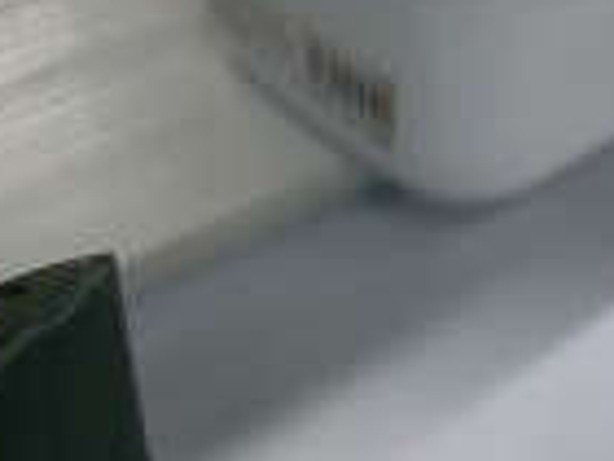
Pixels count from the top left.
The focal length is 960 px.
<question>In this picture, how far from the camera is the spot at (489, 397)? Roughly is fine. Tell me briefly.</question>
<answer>19 cm, roughly.</answer>
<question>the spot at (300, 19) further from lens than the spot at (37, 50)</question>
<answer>No</answer>
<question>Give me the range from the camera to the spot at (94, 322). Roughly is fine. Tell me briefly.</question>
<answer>It's about 10 cm away.</answer>
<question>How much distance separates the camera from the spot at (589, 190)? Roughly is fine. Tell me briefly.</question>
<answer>I'd say 23 cm.</answer>
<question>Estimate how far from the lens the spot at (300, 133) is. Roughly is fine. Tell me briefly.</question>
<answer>Estimated at 23 cm.</answer>
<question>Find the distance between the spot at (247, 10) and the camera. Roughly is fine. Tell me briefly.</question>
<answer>Approximately 22 cm.</answer>
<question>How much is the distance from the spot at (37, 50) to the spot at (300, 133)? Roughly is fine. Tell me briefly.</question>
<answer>approx 7 cm</answer>
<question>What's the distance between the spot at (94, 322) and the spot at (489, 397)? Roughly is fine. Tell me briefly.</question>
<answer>About 11 cm.</answer>
